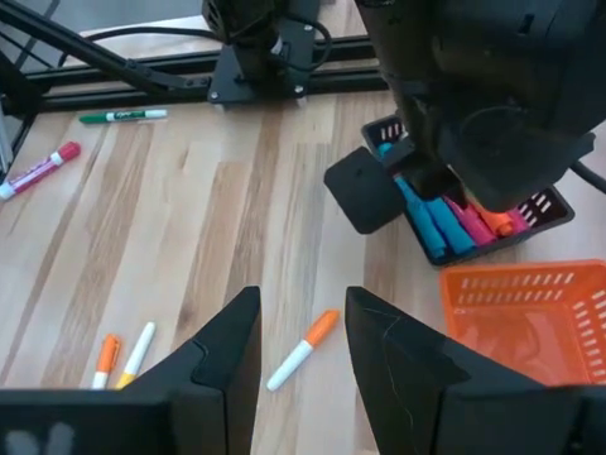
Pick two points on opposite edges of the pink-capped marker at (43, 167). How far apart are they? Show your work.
Actual size ≈ 12.2 cm
Edge pixels: (0, 195), (79, 146)
Size in pixels = √((79 − 0)² + (195 − 146)²) = 93 px
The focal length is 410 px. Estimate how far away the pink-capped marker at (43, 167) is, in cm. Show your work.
Depth = focal length × actual size ÷ size in pixels = 410 × 12.2 ÷ 93 = 53.8 cm
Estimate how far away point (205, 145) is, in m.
0.50
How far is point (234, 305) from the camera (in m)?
0.09
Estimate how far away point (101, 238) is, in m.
0.47
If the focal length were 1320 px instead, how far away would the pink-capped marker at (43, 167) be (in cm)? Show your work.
Depth = focal length × actual size ÷ size in pixels = 1320 × 12.2 ÷ 93 = 173.2 cm
